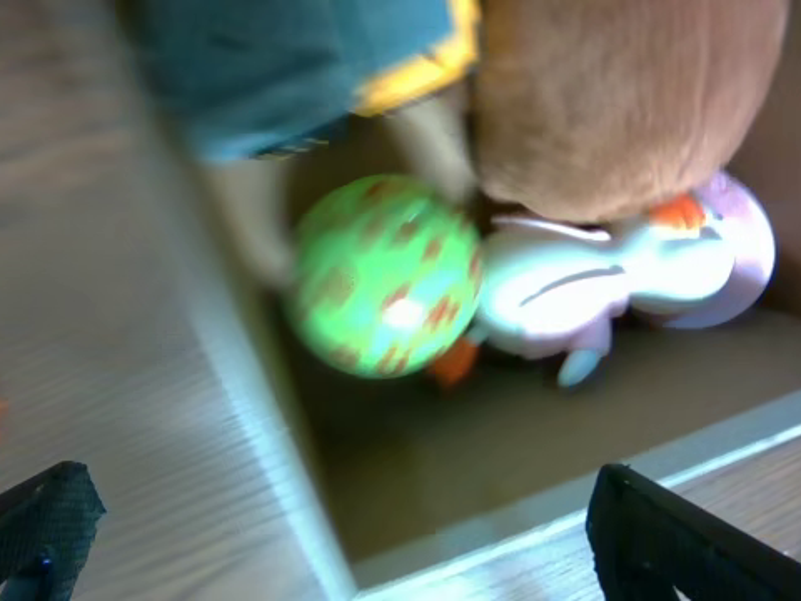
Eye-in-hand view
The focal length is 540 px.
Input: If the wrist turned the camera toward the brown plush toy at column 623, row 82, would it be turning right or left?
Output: right
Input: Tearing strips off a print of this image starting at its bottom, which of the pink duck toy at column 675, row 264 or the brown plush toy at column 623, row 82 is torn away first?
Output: the pink duck toy
